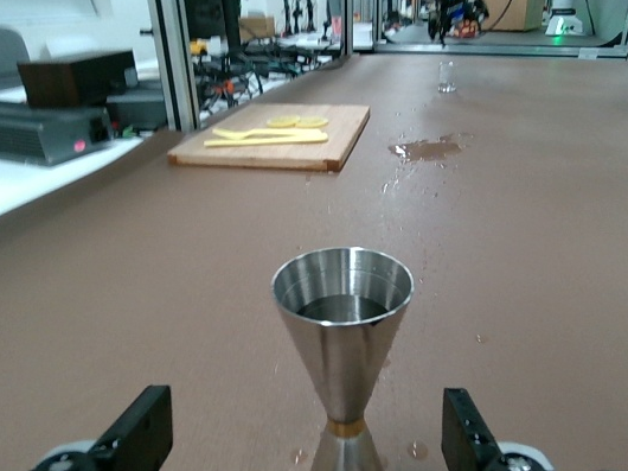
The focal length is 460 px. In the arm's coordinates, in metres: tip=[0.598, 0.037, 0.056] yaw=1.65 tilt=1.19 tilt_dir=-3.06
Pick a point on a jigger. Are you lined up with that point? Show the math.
Jigger: at (343, 299)
Going straight down, the gripper lands at: (309, 395)
Gap right in the image ≈ 0.013 m
Gap up in the image ≈ 0.025 m
Image right, in the arm's axes = (cos(yaw), sin(yaw)) = (cos(1.65), sin(1.65)) = (-0.079, 0.997)
Image up, in the arm's axes = (-sin(yaw), cos(yaw)) = (-0.997, -0.079)
Move = gap right × image right + gap up × image up = 0.013 × (-0.079, 0.997) + 0.025 × (-0.997, -0.079) = (-0.026, 0.011) m
Goal = tip + move = (0.598, 0.037) + (-0.026, 0.011) = (0.572, 0.048) m
Distance to move = √((-0.026)² + 0.011²) = 0.028 m
Lined up (within 0.02 m)? 0.028 ≥ 0.02, so no
